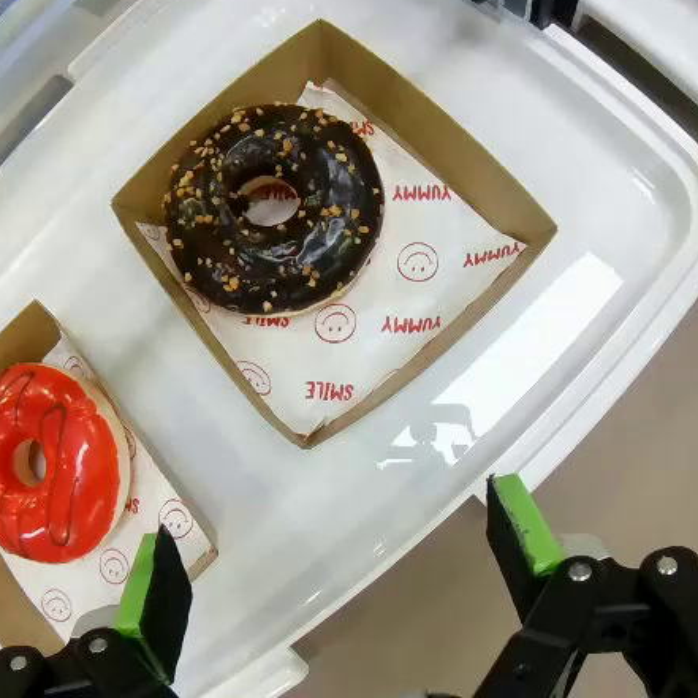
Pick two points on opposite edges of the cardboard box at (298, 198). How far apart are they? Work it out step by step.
Physical span ≈ 14.6 cm
Edges: (211, 102), (440, 354)
Apparent span = √((440 − 211)² + (354 − 102)²) = 341 px
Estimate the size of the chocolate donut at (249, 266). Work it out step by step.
Physical span ≈ 8.9 cm
Edges: (166, 219), (382, 197)
Apparent span = √((382 − 166)² + (219 − 197)²) = 217 px
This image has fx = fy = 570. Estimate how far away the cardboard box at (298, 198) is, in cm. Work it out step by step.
Distance from the camera = focal length × physical span ÷ apparent span = 570 × 14.6 ÷ 341 = 24.4 cm
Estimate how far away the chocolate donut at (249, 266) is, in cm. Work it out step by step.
Distance from the camera = focal length × physical span ÷ apparent span = 570 × 8.9 ÷ 217 = 23.4 cm
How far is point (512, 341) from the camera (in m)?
0.224
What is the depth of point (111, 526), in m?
0.240
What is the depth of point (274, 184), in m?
0.234
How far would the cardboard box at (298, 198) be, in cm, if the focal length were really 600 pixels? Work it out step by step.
Distance from the camera = focal length × physical span ÷ apparent span = 600 × 14.6 ÷ 341 = 25.7 cm
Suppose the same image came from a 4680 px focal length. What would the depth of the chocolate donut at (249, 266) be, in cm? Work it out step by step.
Distance from the camera = focal length × physical span ÷ apparent span = 4680 × 8.9 ÷ 217 = 191.9 cm
